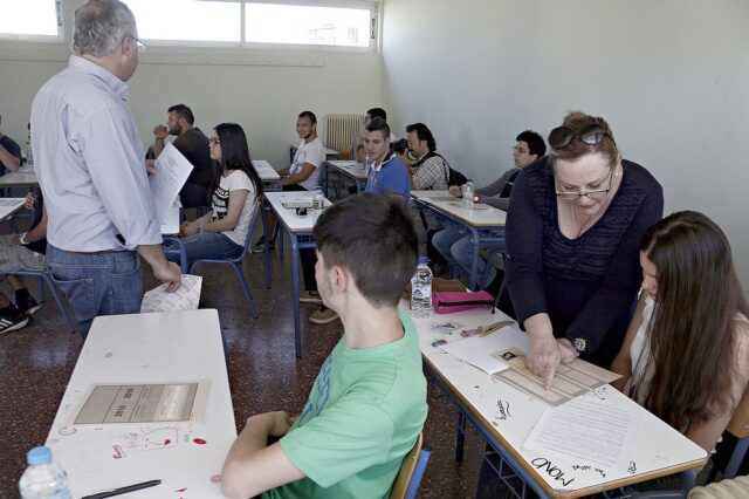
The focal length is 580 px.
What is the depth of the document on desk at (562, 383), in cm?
153.1
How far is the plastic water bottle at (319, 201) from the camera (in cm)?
390.2
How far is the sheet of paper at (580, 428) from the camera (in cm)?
129.8
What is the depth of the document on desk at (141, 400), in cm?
130.7
